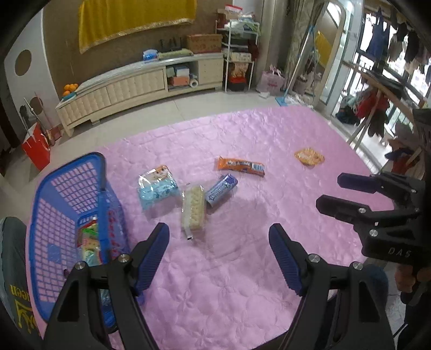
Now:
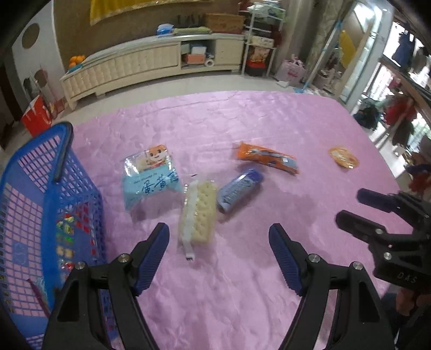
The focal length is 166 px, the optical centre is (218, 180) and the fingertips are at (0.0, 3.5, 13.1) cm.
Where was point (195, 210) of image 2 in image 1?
[190, 206]
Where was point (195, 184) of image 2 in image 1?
[189, 189]
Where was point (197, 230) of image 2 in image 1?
[193, 218]
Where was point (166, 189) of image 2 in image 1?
[169, 194]
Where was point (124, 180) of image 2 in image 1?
[140, 191]
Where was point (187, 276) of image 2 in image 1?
[189, 252]
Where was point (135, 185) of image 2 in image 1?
[148, 193]
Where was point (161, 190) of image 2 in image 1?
[166, 196]
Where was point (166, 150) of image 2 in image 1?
[167, 168]
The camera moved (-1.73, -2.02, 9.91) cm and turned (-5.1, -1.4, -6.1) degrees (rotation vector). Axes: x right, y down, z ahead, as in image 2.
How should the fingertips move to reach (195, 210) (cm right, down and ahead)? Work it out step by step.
Same point in image 1: (190, 206)
Lens distortion: small
Without the rotation = (190, 206) rotated by (5.1, 1.4, 6.1) degrees = (193, 188)
Shift in y = 188 - 210 = -22 px
Pixels from centre = 188 - 180 = 8 px
Depth = (focal length * move down - pixels from centre * move ahead) / shift = (166 * (-2.02) - 8 * 9.91) / (-22) = (-335.32 - 79.28) / (-22) = -414.6 / (-22) = 18.8 cm
Right of the camera = (x - centre x) * depth / focal length = (195 - 218) * 18.8 / 166 = -2.6 cm
Down from the camera = (y - centre y) * depth / focal length = (210 - 180) * 18.8 / 166 = 3.4 cm
Offset = (right, down, depth) - fingertips = (-2.6, 3.4, 18.8) - (0.0, 3.5, 13.1) = (-2.6, -0.1, 5.7) cm
Between the fingers? no
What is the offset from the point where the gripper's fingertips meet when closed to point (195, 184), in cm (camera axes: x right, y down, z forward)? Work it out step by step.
Same point in image 1: (189, 189)
Lens distortion: too large to triangulate
Depth ~ 21.3 cm
Right of the camera = (x - centre x) * depth / focal length = (195 - 218) * 21.3 / 166 = -3.0 cm
Down from the camera = (y - centre y) * depth / focal length = (184 - 180) * 21.3 / 166 = 0.5 cm
Offset = (right, down, depth) - fingertips = (-3.0, 0.5, 21.3) - (0.0, 3.5, 13.1) = (-3.0, -3.0, 8.2) cm
Between the fingers? no
